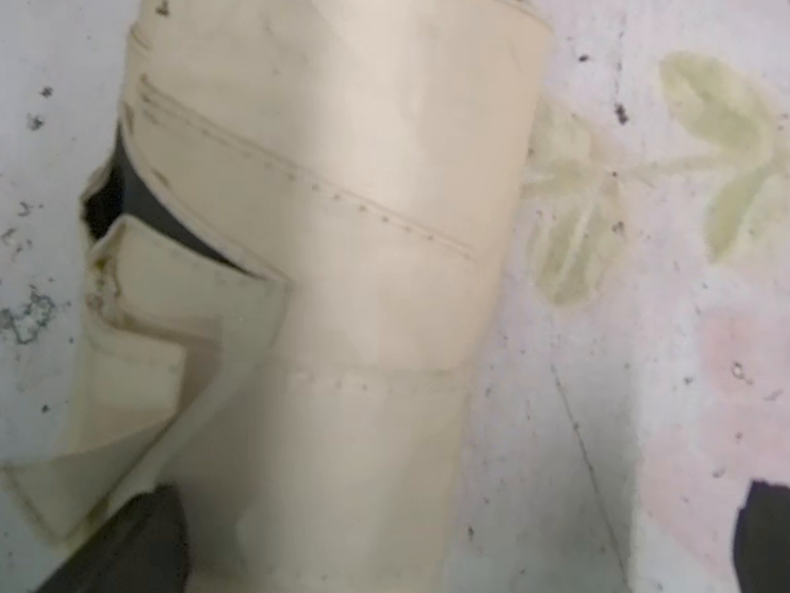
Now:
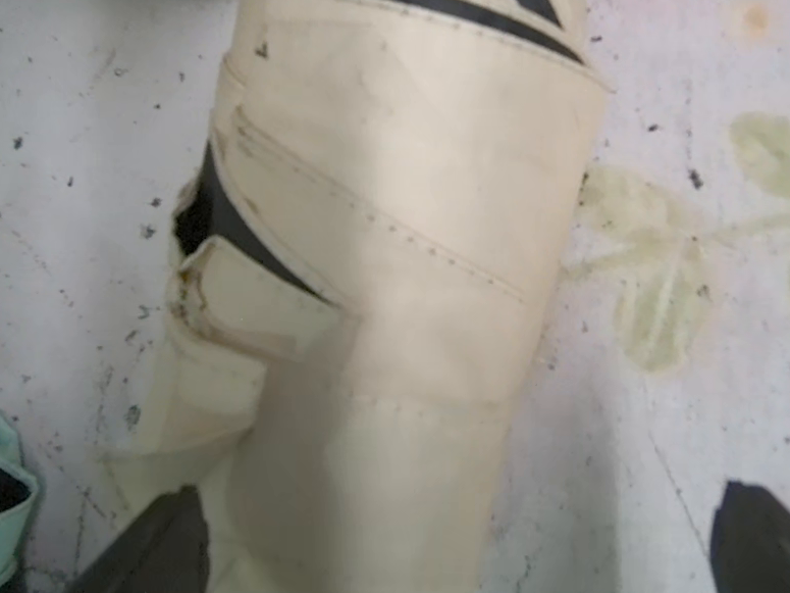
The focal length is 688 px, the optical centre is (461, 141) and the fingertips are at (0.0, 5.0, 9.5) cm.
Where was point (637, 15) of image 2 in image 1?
out of view
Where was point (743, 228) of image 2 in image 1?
[663, 167]
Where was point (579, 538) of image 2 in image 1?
[471, 469]
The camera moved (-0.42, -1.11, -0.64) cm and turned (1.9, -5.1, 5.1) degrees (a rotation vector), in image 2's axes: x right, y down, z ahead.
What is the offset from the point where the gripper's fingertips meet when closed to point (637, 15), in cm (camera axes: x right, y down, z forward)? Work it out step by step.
In image 1: out of view, so can't triangulate
Depth by eye ≈ 14.4 cm
Right of the camera = (x - centre x) * depth / focal length = (637 - 461) * 14.4 / 688 = 3.7 cm
Down from the camera = (y - centre y) * depth / focal length = (15 - 141) * 14.4 / 688 = -2.6 cm
Offset = (right, down, depth) - fingertips = (3.7, -2.6, 14.4) - (0.0, 5.0, 9.5) = (3.7, -7.6, 4.9) cm
Between the fingers? no
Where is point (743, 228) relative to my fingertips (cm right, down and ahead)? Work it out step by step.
In image 1: (663, 167)
Lens distortion: small
Without the rotation = (663, 167) rotated by (-1.9, 5.1, -5.1) degrees = (734, 170)
Disparity in y = 170 - 228 = -58 px
Pixels from centre = 170 - 141 = 29 px
Depth = (focal length * move down - pixels from centre * move ahead) / disparity = (688 * (-1.11) - 29 * (-0.64)) / (-58) = (-763.68 - (-18.56)) / (-58) = -745.12 / (-58) = 12.8 cm
Right of the camera = (x - centre x) * depth / focal length = (743 - 461) * 12.8 / 688 = 5.2 cm
Down from the camera = (y - centre y) * depth / focal length = (228 - 141) * 12.8 / 688 = 1.6 cm
Offset = (right, down, depth) - fingertips = (5.2, 1.6, 12.8) - (0.0, 5.0, 9.5) = (5.2, -3.4, 3.3) cm
Between the fingers? no
